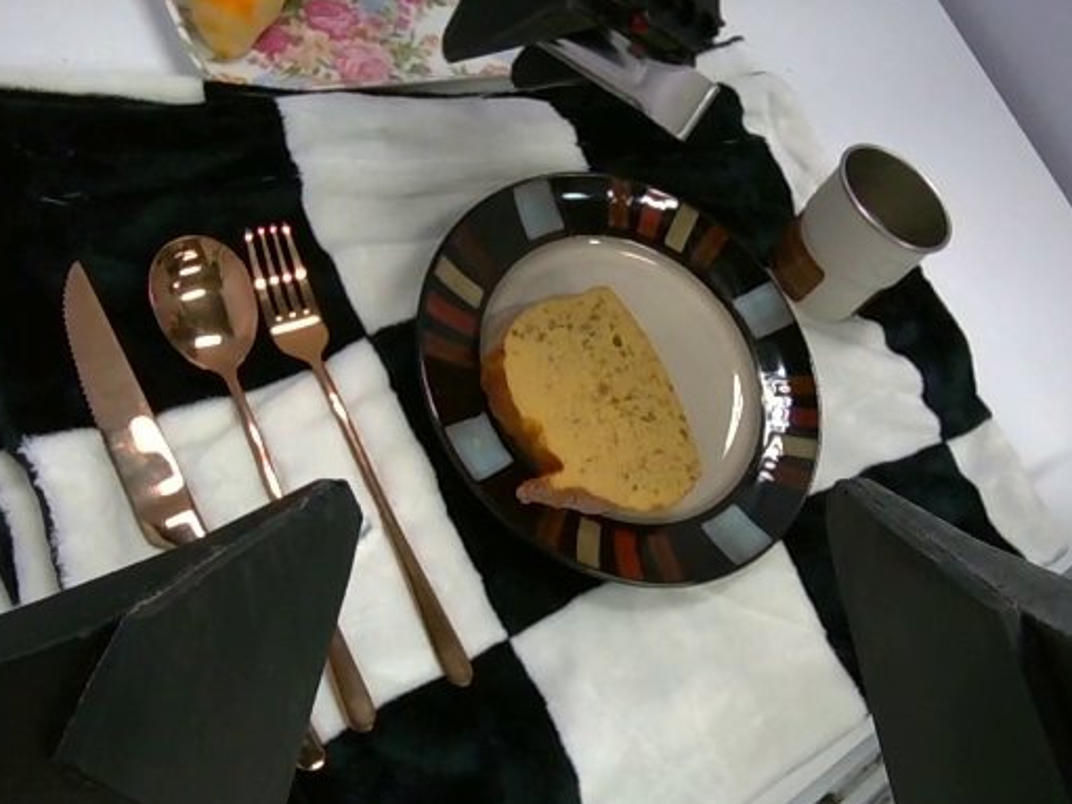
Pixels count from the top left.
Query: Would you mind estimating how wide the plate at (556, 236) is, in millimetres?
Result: 218 millimetres
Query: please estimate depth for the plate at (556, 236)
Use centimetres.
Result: 42.5 centimetres
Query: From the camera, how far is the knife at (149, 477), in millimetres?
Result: 302 millimetres
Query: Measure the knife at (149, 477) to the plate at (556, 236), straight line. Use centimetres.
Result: 22.0 centimetres
